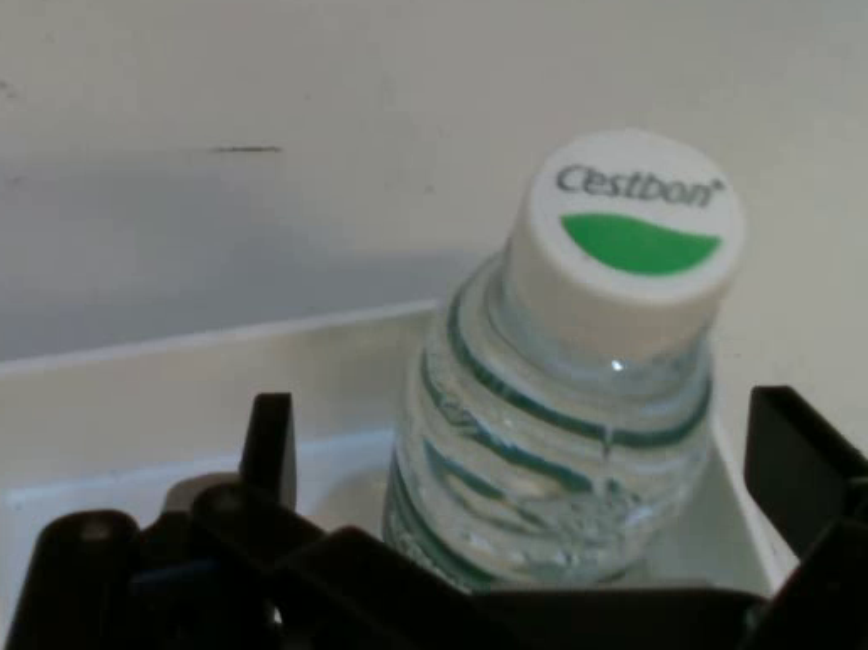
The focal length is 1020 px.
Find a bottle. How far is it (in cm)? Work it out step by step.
Pixel: (582, 399)
Opposite edges: (424, 339), (712, 390)
Size in pixels = √((712 - 424)² + (390 - 339)²) = 292 px
Physical size ≈ 5.1 cm
Depth = focal length · physical size / size in pixels = 1020 · 5.1 / 292 = 17.8 cm
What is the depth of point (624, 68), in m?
0.418
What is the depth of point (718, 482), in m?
0.248
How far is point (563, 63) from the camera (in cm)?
42.0
